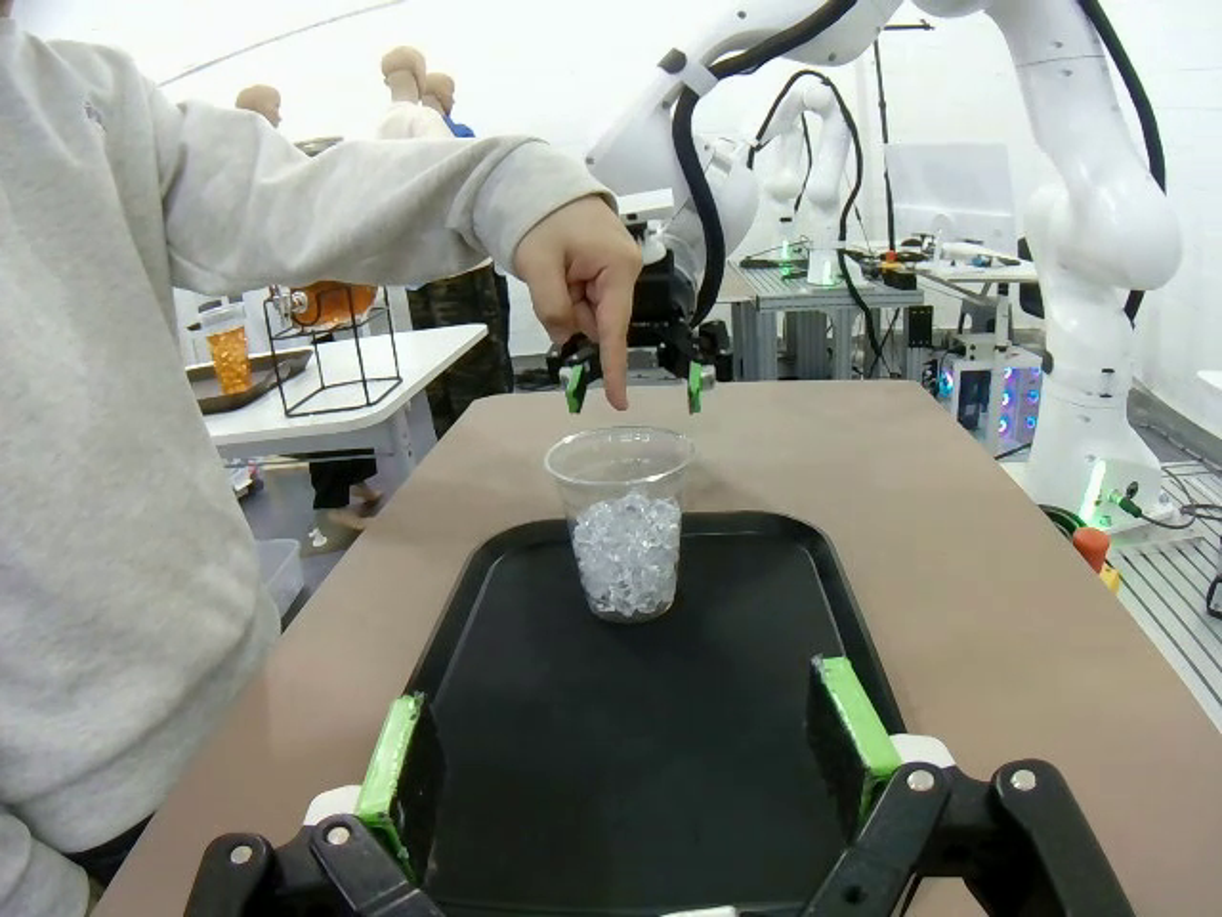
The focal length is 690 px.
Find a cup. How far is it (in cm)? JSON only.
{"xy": [604, 491], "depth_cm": 39.3}
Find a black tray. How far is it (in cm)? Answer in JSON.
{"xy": [634, 774], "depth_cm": 32.4}
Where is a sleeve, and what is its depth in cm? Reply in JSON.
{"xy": [371, 211], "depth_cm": 41.5}
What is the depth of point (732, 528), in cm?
53.1
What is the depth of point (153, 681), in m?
0.350
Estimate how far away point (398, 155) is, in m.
0.419
